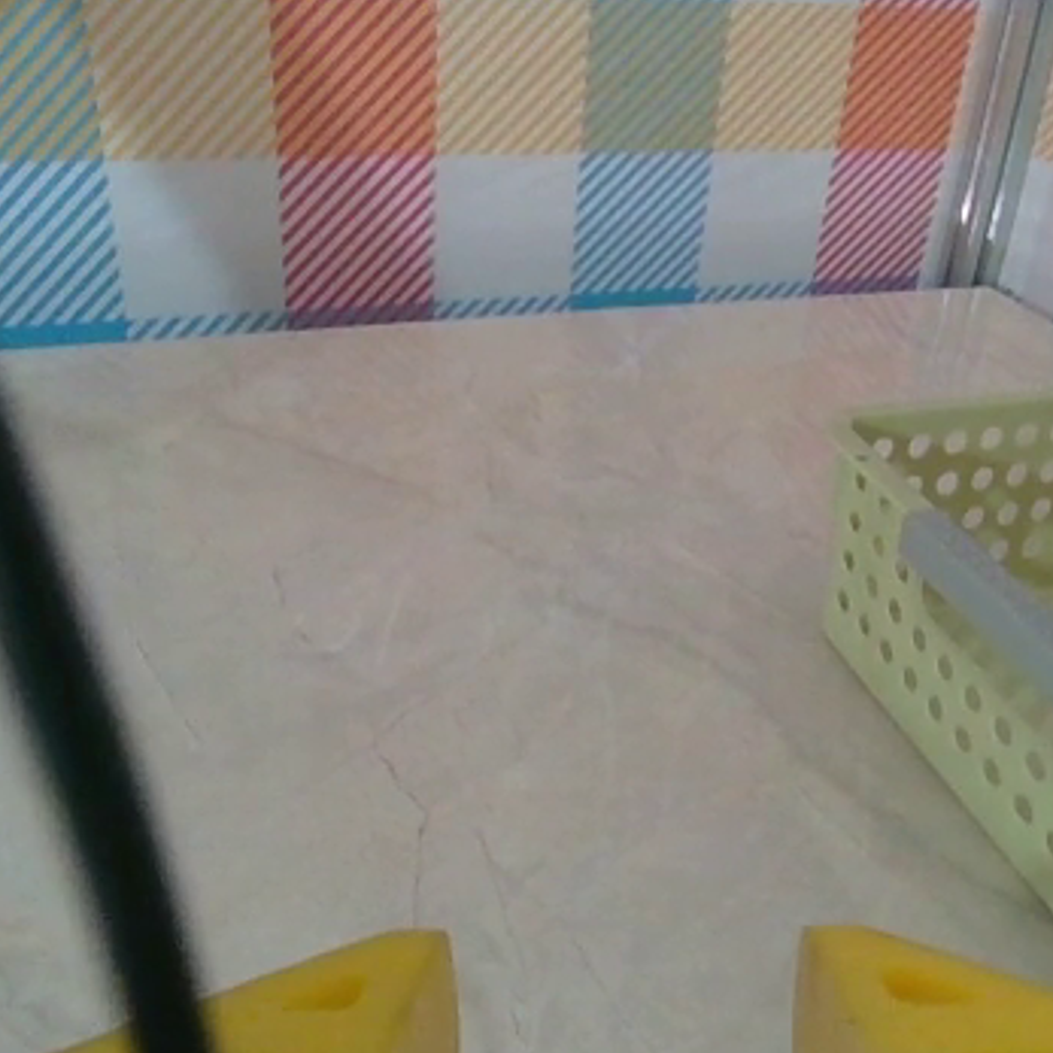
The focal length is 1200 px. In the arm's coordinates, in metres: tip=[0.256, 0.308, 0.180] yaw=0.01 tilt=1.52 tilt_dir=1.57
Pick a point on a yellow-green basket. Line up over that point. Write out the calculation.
Yellow-green basket: at (1021, 720)
Where the gripper would land: below the picture
Error right in the picture ≈ 0.117 m
Error up in the picture ≈ 0.188 m
Picture right, in the arm's axes = (cos(yaw), sin(yaw)) = (cos(0.01), sin(0.01)) = (1.000, 0.010)
Picture up, in the arm's axes = (-sin(yaw), cos(yaw)) = (-0.010, 1.000)
Move = error right × picture right + error up × picture up = 0.117 × (1.000, 0.010) + 0.188 × (-0.010, 1.000) = (0.115, 0.189) m
Goal = tip + move = (0.256, 0.308) + (0.115, 0.189) = (0.371, 0.497) m
Length of the move = √(0.115² + 0.189²) = 0.221 m
Lined up already (within 0.02 m)? 0.221 ≥ 0.02, so no
